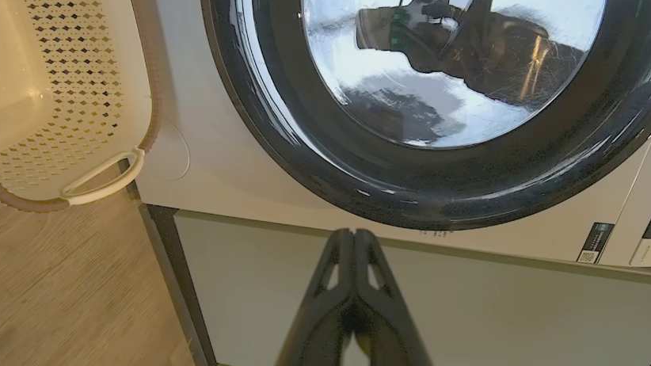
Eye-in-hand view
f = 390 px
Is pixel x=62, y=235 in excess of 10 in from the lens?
yes
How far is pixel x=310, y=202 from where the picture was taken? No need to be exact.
22 in
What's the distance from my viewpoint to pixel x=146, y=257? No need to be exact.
28 in
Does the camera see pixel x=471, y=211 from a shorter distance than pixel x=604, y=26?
no
